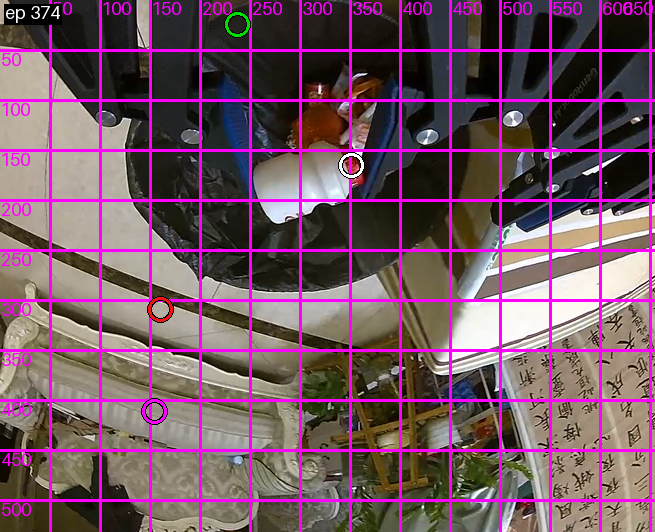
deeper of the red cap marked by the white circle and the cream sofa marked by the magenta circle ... the cream sofa
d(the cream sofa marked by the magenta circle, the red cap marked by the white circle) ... 136.0 cm
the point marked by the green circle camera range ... 13.4 cm
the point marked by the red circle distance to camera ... 115.7 cm
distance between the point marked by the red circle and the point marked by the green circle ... 128.2 cm
